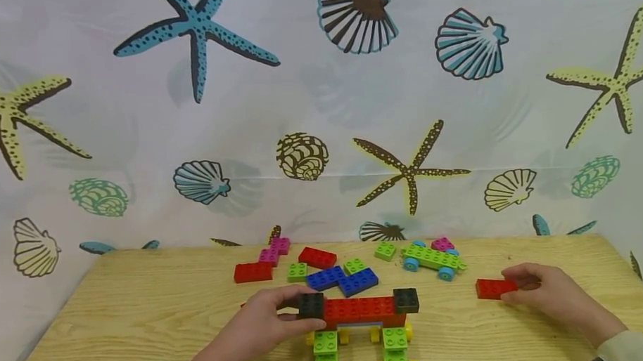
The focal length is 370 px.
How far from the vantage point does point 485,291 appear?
0.600 metres

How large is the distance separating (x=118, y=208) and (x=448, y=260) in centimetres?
59.2

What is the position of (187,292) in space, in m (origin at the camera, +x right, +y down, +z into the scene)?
(-0.230, 0.217, 0.673)

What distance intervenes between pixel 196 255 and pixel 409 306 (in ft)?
1.432

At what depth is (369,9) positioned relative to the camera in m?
0.457

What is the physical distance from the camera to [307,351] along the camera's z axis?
1.819 feet

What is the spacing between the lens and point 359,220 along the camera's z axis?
698 mm

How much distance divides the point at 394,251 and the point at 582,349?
0.336m

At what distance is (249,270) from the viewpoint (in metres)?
0.679

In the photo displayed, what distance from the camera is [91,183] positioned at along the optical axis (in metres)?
0.656

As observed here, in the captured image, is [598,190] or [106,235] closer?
[598,190]

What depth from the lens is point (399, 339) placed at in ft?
1.626

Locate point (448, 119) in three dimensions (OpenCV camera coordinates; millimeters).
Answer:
(192, -101, 549)

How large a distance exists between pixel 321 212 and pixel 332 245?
0.094m

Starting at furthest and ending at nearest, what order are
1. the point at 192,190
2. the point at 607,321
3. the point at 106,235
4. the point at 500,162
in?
the point at 106,235, the point at 192,190, the point at 500,162, the point at 607,321

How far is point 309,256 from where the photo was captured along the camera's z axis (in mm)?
695

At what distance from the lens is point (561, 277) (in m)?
0.512

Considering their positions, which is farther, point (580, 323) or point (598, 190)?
point (598, 190)

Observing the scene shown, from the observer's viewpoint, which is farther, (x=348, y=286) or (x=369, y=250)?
(x=369, y=250)

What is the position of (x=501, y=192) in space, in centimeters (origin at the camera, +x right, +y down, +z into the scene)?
(32.4, 2.5, 64.1)

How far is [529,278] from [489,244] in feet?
0.366

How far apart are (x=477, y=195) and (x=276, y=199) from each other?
0.360 meters

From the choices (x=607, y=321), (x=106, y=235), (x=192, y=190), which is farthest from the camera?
(x=106, y=235)
